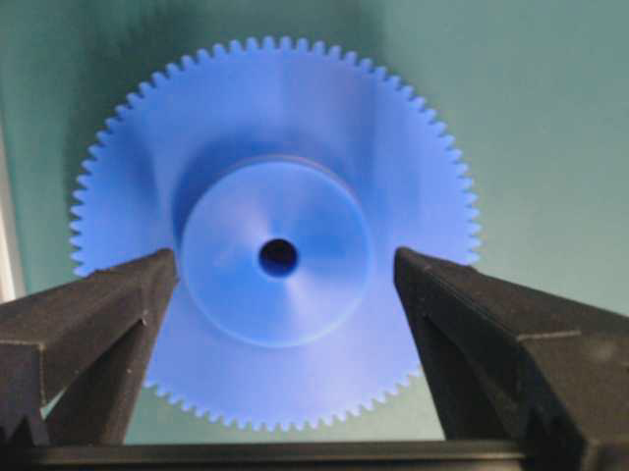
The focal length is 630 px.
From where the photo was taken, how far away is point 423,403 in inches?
9.45

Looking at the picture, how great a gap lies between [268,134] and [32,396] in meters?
0.125

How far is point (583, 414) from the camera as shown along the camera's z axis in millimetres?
83

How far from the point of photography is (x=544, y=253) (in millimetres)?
228

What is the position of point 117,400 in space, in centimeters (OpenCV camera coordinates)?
(-3.8, 3.5, 12.8)

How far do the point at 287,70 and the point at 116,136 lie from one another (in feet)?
0.191

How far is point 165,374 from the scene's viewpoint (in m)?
0.218

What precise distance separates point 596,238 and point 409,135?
0.276ft

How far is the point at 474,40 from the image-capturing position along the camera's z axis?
8.19 inches

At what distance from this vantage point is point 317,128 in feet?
0.655

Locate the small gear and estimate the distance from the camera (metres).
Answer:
[275, 246], 0.206 metres

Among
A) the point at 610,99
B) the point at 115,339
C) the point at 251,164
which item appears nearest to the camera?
the point at 115,339

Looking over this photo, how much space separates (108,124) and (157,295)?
0.242 ft

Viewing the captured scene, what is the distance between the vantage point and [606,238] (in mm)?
228

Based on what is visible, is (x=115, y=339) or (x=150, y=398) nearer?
(x=115, y=339)

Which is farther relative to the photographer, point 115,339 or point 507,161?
point 507,161

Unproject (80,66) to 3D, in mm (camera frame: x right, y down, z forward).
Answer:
(-73, -54, 204)

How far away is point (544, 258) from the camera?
0.228 metres
